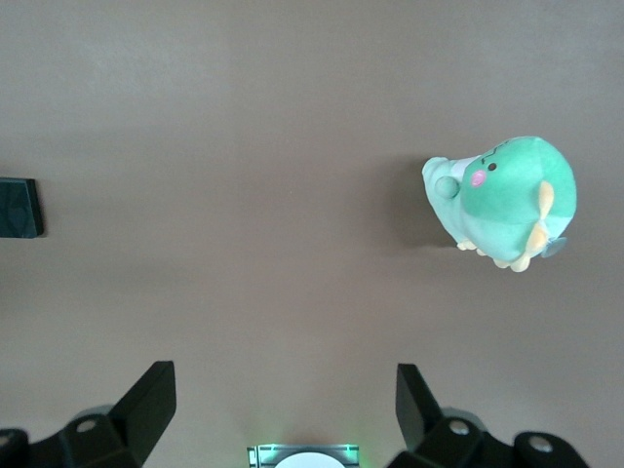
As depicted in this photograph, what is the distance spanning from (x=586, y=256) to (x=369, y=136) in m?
0.37

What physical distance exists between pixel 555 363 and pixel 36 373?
851 millimetres

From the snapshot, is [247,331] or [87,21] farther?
[247,331]

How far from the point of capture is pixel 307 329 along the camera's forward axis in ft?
1.94

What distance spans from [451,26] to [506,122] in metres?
0.14

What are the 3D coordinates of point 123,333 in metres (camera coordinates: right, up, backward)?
(-0.303, -0.156, -0.595)

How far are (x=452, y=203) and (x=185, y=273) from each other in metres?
0.39

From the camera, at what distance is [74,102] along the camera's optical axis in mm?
489

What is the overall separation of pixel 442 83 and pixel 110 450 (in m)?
0.51

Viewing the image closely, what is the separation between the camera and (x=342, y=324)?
1.927 ft

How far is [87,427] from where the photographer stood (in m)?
0.10

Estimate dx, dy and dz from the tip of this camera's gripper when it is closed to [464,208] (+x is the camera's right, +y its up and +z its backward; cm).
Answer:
(16.9, 8.9, -23.3)

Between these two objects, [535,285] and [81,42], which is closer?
[81,42]

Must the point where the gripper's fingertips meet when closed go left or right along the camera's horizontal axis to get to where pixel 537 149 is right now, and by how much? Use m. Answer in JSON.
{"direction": "right", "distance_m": 0.218}

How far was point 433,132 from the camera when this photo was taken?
499mm

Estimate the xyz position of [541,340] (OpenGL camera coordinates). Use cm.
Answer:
(36.1, -16.7, -59.4)

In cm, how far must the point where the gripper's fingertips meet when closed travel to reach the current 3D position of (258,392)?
51.4

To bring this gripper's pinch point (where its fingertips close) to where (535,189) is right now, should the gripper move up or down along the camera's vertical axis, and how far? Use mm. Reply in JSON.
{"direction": "up", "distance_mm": 101}

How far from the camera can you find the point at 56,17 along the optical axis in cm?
45.9

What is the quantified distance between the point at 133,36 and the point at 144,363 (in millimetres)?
482

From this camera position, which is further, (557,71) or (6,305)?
(6,305)

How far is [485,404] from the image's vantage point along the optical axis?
63.3cm

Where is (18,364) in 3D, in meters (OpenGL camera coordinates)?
(-0.486, -0.211, -0.613)

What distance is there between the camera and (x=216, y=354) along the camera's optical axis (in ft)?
1.99

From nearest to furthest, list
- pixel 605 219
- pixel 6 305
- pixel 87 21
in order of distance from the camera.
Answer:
1. pixel 87 21
2. pixel 605 219
3. pixel 6 305

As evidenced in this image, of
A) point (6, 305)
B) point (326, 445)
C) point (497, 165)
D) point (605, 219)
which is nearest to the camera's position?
point (497, 165)

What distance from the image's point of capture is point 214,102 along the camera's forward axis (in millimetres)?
489
